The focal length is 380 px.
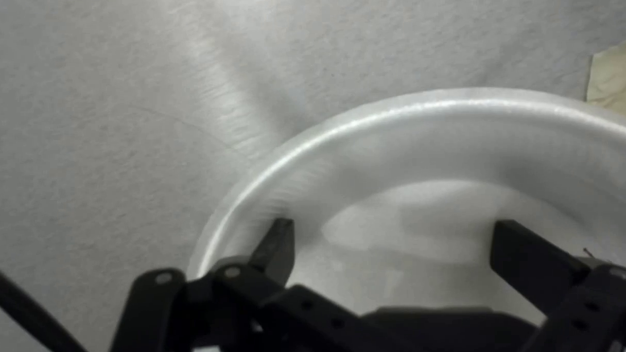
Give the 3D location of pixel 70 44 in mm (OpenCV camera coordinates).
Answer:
(-103, -56, 161)

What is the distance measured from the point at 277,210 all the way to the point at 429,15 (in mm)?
97

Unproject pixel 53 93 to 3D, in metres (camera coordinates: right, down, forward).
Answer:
(-0.115, -0.037, 0.168)

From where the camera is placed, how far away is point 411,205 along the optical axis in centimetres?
16.0

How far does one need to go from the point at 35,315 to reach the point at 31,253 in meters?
0.035

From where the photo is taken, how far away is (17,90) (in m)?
0.171

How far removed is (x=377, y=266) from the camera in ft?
0.562

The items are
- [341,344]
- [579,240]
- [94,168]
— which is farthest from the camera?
[94,168]

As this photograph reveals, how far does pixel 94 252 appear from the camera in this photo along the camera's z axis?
0.188 m

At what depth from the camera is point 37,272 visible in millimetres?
196

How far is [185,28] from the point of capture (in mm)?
152

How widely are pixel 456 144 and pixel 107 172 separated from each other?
15.3 centimetres

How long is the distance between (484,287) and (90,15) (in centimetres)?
20.4

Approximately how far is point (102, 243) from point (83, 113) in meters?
0.063

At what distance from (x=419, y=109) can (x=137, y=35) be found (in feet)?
0.386

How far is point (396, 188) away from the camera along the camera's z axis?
0.522 feet

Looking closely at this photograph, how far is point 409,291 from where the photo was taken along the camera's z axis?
0.567 ft

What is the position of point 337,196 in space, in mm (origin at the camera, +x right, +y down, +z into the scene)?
(11, 9, 161)

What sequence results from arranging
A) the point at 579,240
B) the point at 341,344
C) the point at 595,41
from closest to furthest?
the point at 341,344 < the point at 595,41 < the point at 579,240

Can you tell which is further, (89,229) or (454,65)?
(89,229)

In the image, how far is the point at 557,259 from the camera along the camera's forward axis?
4.68 inches

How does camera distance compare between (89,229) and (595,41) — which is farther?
(89,229)

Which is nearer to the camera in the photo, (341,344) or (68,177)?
(341,344)
